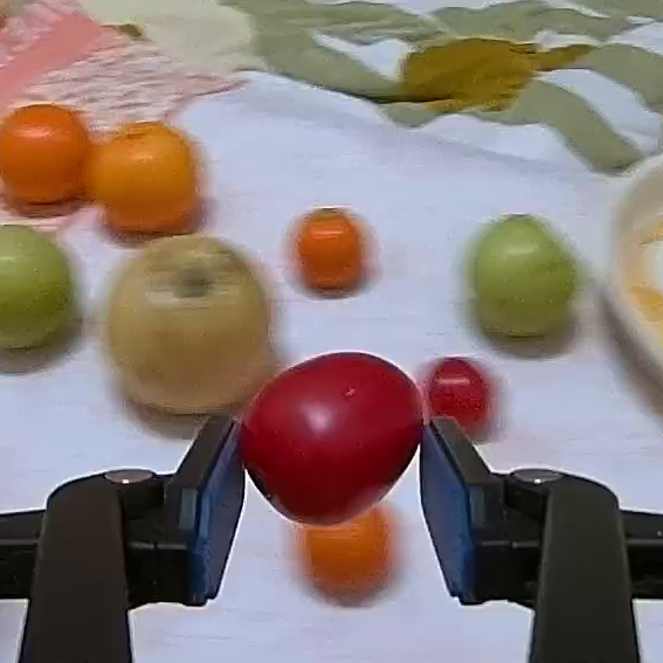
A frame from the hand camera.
Of the two objects, the green apple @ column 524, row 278 and the glossy red tomato @ column 329, row 432, the one that is longer in reality is the green apple.
With the smooth red tomato @ column 460, row 389 as the reference, the glossy red tomato @ column 329, row 432 lies to the left in the picture.
For the green apple versus the smooth red tomato @ column 460, row 389 in the camera frame, the vertical direction is up.
direction to move the green apple to reach the glossy red tomato @ column 329, row 432, left or right: left
